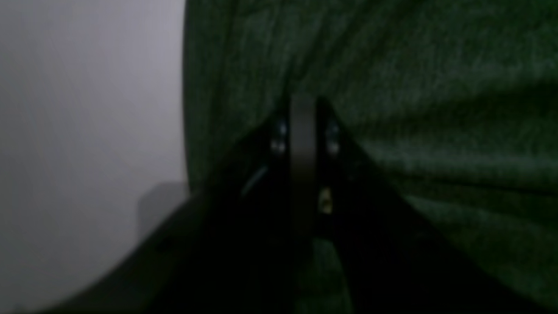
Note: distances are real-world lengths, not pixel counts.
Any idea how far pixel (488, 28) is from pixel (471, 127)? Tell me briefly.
About 4.2 centimeters.
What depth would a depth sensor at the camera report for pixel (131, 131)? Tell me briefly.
Approximately 14.2 centimeters.
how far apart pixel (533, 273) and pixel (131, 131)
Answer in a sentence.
That's roughly 17.8 centimeters.
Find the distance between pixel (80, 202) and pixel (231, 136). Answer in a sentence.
The distance is about 7.0 centimeters.
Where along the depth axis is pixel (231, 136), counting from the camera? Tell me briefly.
Close to 14.0 centimeters.
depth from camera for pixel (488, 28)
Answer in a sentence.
It's roughly 13.1 centimeters from the lens.
